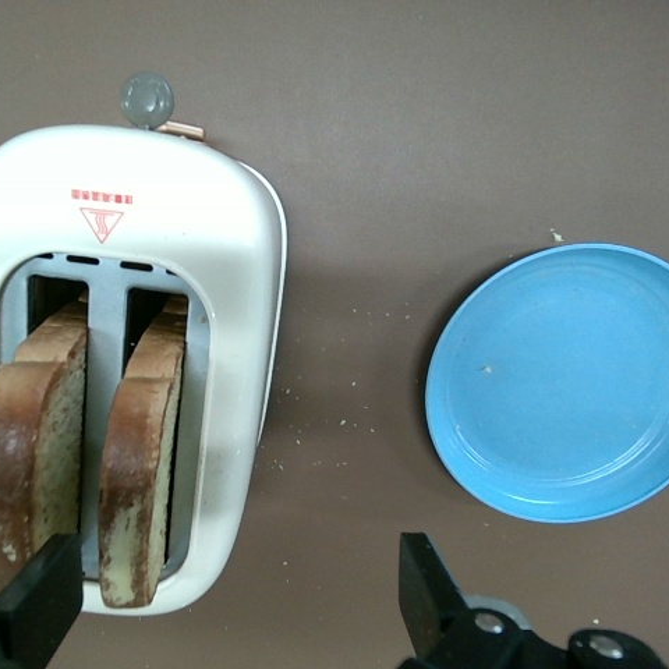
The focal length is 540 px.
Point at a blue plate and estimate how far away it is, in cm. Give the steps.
Position in the image: (573, 377)
Edge pixels: (572, 245), (572, 520)
Size in the image = 520 − 245 = 275 px
True size ≈ 19.6 cm
Depth = focal length × true size ÷ size in the image = 540 × 19.6 ÷ 275 = 38.5 cm
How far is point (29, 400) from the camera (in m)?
0.18
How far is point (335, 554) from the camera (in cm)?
42.5
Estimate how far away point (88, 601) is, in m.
0.25
